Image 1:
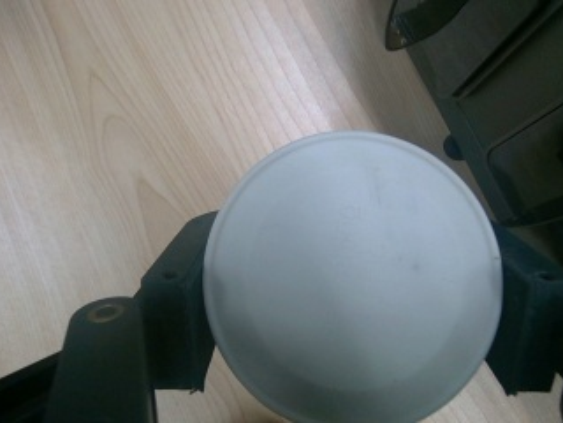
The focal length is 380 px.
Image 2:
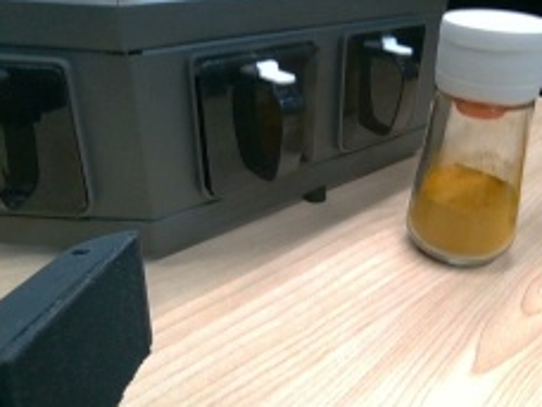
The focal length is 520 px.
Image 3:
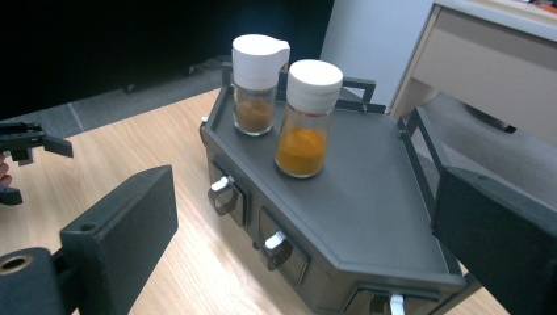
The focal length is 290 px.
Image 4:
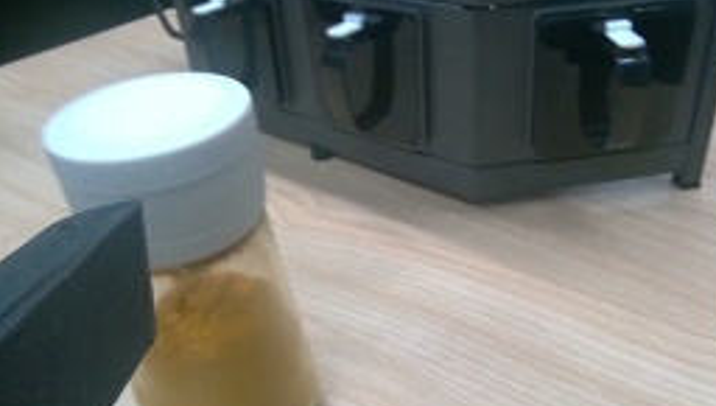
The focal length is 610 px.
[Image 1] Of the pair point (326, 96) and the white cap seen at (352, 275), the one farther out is point (326, 96).
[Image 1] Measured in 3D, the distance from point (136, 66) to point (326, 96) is 16.0 cm.
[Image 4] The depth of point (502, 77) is 30.7 cm.
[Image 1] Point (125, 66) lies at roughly 32.4 cm from the camera.
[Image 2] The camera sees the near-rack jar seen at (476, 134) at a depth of 25.8 cm.
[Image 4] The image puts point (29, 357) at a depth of 6.8 cm.
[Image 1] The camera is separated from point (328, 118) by 30.4 cm.
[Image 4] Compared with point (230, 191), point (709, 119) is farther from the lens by 15.2 cm.
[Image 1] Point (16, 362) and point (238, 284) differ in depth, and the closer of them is point (238, 284).
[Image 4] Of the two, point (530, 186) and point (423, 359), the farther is point (530, 186).
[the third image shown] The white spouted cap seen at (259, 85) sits 38.6 cm from the camera.
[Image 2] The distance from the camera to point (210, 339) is 25.1 cm.
